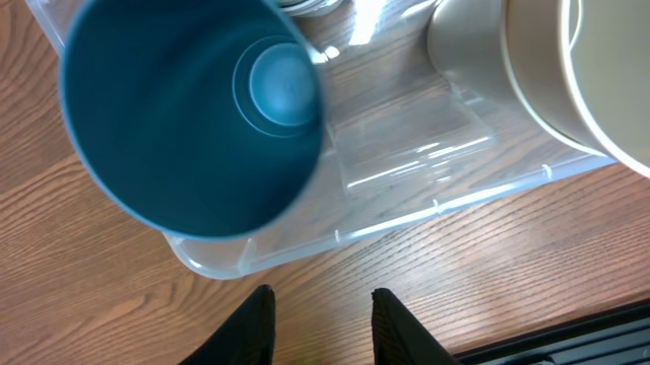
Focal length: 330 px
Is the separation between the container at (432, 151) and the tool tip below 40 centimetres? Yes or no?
Yes.

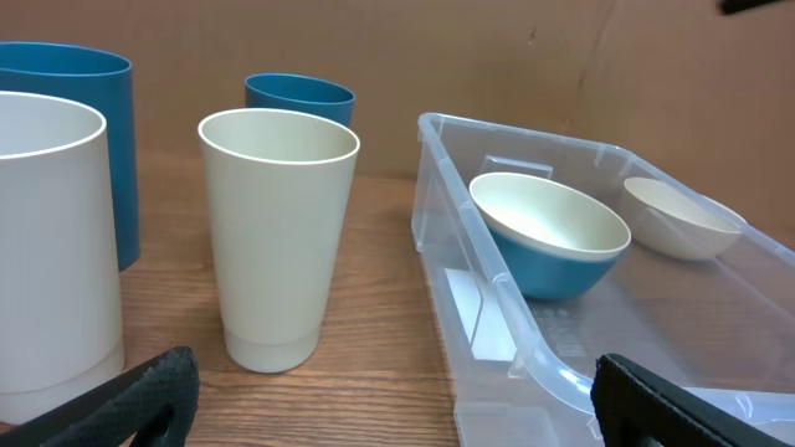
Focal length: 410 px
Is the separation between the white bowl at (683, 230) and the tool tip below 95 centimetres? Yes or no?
Yes.

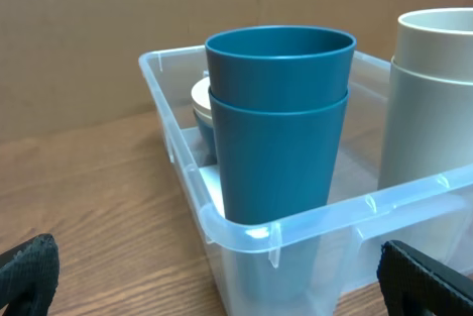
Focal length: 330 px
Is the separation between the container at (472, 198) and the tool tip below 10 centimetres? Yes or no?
No.

